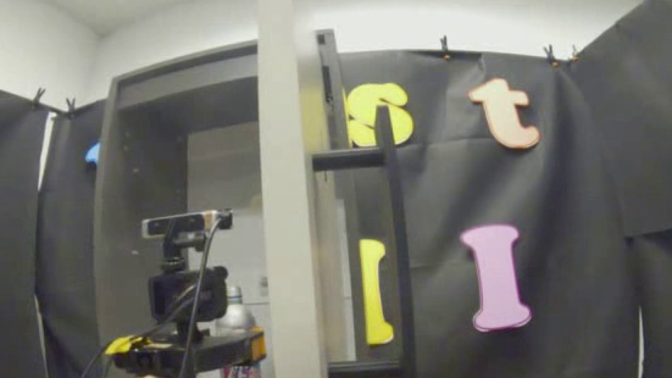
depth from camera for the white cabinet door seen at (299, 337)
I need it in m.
0.109
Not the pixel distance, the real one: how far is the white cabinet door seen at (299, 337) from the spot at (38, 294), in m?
1.124
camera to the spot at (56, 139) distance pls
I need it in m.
1.036
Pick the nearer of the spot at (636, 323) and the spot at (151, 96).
spot at (151, 96)
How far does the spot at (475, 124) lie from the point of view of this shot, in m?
1.056
